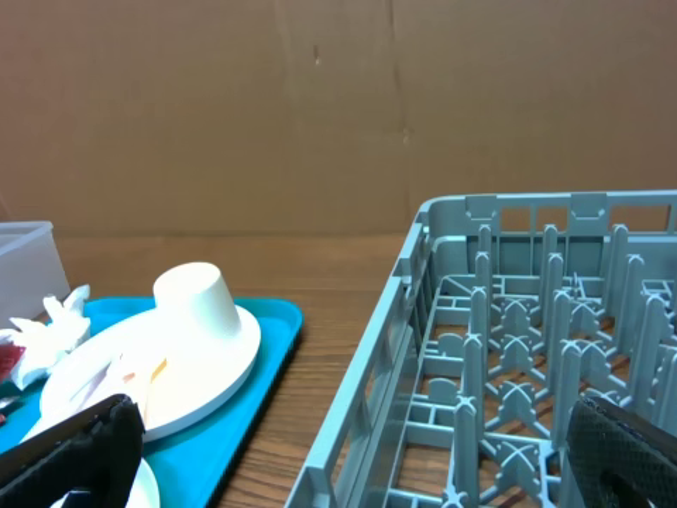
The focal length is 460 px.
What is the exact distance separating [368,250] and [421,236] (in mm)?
217

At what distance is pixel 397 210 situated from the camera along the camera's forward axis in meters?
0.633

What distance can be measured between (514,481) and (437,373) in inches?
4.45

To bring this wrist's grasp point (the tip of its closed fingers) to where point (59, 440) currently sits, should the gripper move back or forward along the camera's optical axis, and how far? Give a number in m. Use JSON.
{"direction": "back", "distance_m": 0.022}

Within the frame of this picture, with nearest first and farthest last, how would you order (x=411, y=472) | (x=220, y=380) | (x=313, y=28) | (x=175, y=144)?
(x=411, y=472)
(x=220, y=380)
(x=313, y=28)
(x=175, y=144)

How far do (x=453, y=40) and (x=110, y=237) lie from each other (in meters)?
0.643

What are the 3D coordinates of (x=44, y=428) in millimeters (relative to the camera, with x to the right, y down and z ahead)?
(-214, 127, 339)

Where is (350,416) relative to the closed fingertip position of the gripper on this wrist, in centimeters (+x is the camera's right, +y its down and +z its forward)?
(0.3, 4.2, 11.9)

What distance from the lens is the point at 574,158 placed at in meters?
0.534

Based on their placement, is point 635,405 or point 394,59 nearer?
point 635,405

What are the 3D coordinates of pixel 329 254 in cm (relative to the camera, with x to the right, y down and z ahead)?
(-1.1, 0.1, 61.4)

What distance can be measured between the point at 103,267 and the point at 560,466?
0.652m

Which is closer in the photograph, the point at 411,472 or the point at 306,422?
the point at 411,472

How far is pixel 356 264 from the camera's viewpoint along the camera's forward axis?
575 mm

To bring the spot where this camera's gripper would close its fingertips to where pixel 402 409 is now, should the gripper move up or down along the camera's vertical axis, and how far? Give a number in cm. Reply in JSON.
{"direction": "down", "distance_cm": 6.8}

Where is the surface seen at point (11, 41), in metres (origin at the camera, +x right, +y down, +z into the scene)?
(-0.486, -0.317, 0.692)

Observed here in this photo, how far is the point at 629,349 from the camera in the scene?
1.152 feet

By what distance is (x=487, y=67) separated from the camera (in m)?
0.519

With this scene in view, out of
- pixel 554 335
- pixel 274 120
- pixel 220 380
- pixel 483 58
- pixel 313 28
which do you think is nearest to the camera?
pixel 554 335

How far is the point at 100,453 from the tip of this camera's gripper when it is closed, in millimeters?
47

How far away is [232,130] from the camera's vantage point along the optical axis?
0.651 m

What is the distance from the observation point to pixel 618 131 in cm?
50.8

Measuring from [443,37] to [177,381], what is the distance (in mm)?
458

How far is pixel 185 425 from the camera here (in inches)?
13.64

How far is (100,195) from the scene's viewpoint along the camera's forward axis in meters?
0.780

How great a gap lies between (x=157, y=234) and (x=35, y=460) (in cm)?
76.3
